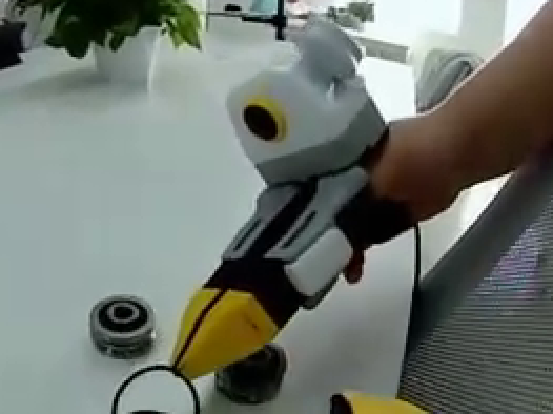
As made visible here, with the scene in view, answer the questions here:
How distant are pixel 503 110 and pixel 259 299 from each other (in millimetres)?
201

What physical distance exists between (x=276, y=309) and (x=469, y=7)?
5654mm

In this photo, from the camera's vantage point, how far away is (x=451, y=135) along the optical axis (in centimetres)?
26.3

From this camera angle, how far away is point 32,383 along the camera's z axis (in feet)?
0.70

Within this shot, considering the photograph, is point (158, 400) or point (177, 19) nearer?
point (158, 400)

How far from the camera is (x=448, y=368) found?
28.9 centimetres

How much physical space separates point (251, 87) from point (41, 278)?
0.697 ft

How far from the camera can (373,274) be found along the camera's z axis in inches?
15.14

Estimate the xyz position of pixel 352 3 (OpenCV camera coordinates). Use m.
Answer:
(0.843, -1.968, 4.049)

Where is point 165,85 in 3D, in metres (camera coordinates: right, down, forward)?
(-0.231, -0.262, 0.905)

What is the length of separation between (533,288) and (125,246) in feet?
1.05

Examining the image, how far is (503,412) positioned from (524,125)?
0.18 meters

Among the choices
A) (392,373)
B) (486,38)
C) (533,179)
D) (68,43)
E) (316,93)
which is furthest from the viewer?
(486,38)

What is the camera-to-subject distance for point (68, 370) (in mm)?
231

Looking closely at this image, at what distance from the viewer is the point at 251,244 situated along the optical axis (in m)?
0.24

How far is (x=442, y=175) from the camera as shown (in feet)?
0.86

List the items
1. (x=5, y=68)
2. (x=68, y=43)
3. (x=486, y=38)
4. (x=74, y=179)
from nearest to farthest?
(x=74, y=179)
(x=68, y=43)
(x=5, y=68)
(x=486, y=38)

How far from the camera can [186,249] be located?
14.64 inches

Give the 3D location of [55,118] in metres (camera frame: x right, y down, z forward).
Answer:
(-0.346, -0.143, 0.635)

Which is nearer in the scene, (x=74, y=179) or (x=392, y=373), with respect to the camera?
(x=392, y=373)

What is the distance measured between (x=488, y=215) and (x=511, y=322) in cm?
10.4

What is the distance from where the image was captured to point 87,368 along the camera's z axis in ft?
0.78

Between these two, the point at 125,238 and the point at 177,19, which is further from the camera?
the point at 177,19
